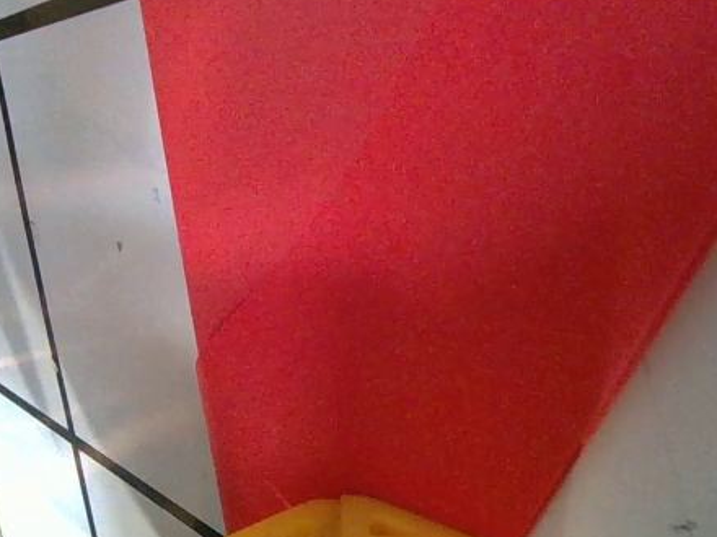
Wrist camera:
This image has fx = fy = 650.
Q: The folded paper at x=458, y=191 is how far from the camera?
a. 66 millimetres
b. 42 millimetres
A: a
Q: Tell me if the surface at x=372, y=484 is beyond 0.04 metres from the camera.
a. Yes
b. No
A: a
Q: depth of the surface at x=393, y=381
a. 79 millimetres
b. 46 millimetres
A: a
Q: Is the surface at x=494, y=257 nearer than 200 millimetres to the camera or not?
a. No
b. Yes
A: b
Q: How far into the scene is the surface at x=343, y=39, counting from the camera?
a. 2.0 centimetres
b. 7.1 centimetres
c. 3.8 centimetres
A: b
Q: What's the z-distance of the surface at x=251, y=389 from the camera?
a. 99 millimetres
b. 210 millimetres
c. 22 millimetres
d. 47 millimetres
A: a
